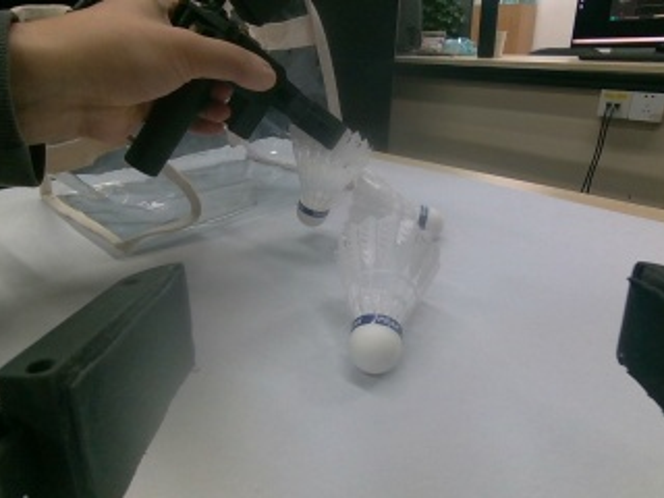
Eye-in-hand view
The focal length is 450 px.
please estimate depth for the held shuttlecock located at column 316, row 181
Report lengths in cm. It's 33.6 centimeters away.
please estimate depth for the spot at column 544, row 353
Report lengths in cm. It's 22.9 centimeters away.
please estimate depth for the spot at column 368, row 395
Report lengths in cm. It's 21.0 centimeters away.
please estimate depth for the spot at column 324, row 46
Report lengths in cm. It's 40.7 centimeters away.
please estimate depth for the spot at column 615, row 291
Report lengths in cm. It's 28.0 centimeters away.
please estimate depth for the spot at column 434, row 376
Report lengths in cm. It's 21.9 centimeters away.
